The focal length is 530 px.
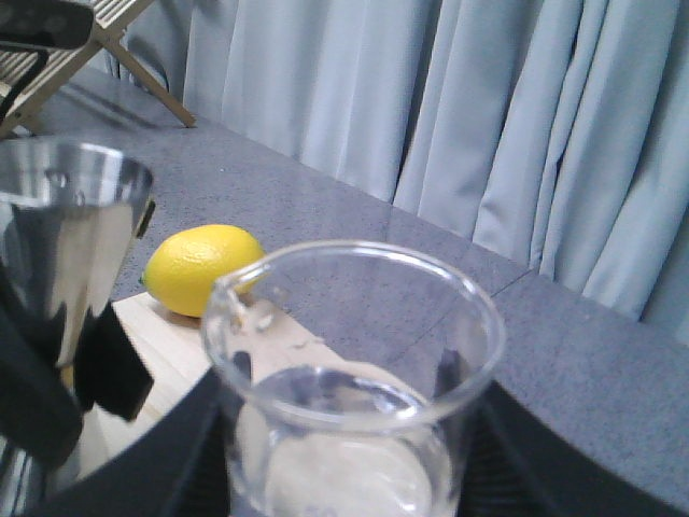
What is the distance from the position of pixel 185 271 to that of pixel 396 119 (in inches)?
16.55

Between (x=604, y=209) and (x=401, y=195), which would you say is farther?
(x=401, y=195)

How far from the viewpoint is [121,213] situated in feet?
0.443

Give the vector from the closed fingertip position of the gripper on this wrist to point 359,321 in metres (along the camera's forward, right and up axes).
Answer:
(0.014, 0.002, 0.013)

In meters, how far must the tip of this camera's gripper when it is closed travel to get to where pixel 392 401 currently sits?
0.017

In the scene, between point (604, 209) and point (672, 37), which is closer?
point (672, 37)

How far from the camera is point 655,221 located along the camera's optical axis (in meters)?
0.521

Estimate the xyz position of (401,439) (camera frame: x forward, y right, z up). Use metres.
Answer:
(0.083, 0.008, -0.030)

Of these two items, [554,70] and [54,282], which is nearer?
[54,282]

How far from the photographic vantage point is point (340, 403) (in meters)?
0.132

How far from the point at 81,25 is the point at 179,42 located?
33.42 inches

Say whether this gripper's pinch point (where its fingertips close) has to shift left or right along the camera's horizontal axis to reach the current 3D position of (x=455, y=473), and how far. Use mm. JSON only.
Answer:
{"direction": "right", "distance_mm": 19}

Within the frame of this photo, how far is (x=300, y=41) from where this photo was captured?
0.770 metres

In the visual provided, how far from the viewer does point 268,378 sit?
4.84 inches

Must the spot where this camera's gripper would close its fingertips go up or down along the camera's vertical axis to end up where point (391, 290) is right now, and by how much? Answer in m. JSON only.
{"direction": "up", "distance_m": 0.022}

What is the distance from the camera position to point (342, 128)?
76.8 cm

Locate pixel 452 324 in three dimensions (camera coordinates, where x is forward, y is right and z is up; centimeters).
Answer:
(10.7, 2.1, -1.6)

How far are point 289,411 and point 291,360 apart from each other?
0.054 meters

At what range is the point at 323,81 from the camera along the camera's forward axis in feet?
2.568

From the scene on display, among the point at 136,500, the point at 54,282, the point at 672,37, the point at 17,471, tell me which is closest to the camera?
the point at 136,500

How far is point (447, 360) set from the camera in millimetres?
111

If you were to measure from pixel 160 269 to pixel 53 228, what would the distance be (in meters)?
0.240

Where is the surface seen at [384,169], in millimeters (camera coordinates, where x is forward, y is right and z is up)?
(723, 50, 106)

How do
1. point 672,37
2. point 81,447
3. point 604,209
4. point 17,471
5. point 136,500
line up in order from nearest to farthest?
point 136,500, point 17,471, point 81,447, point 672,37, point 604,209

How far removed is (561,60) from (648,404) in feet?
1.095

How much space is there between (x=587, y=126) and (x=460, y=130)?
0.147 m

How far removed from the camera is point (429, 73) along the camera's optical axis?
64.6 centimetres
